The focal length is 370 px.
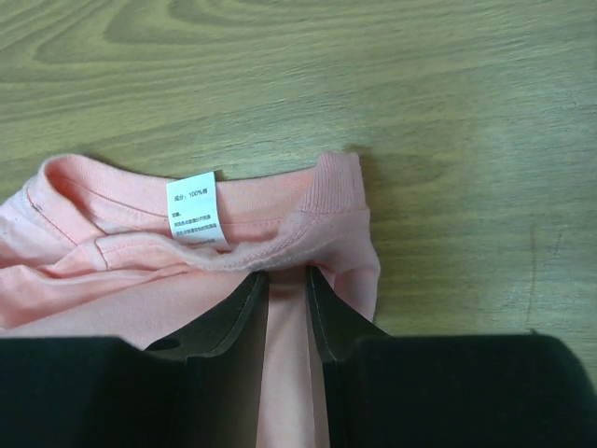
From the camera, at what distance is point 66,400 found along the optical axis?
31 mm

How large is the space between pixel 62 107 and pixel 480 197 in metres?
0.19

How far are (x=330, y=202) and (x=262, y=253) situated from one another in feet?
0.11

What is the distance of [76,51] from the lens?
0.17 meters

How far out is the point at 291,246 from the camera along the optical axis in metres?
0.14

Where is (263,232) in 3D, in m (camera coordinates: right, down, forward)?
(-0.016, 0.003, 0.155)

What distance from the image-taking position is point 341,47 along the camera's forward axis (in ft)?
0.43

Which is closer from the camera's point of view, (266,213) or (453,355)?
(453,355)

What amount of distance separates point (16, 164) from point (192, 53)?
0.13 metres

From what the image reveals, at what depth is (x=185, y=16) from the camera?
5.79 inches

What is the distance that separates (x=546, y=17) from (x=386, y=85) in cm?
5.0

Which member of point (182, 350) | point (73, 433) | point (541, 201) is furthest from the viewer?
point (541, 201)

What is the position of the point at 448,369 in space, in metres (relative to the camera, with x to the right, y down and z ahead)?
(0.013, 0.013, 0.032)

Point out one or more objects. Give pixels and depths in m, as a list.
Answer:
- white label [194,210]: 0.160 m
- ribbed collar [326,201]: 0.134 m

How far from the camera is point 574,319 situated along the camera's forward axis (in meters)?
0.13

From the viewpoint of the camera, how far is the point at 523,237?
12.8cm

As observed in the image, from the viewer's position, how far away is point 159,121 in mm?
163

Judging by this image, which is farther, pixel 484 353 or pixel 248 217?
pixel 248 217
